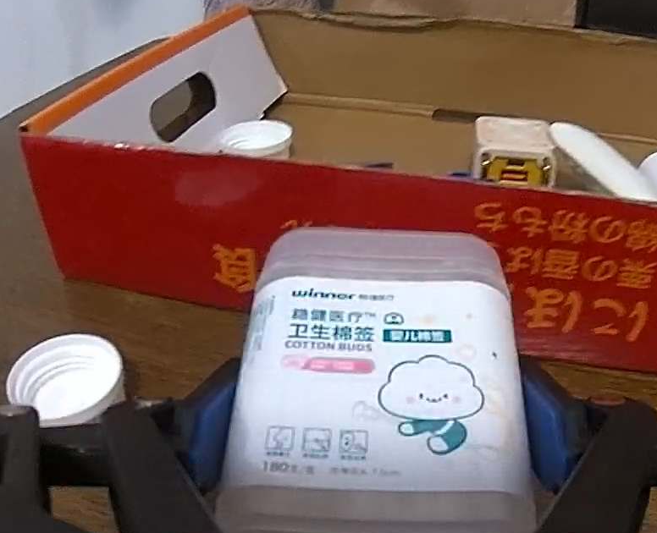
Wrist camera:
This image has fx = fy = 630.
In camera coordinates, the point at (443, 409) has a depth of 109 mm.
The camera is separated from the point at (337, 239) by 148 mm.
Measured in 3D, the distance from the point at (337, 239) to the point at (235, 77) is 266 mm.
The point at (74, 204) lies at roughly 240 mm from the camera.
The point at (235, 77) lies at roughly 381 mm from the camera.
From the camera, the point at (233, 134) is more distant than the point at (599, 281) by 171 mm.
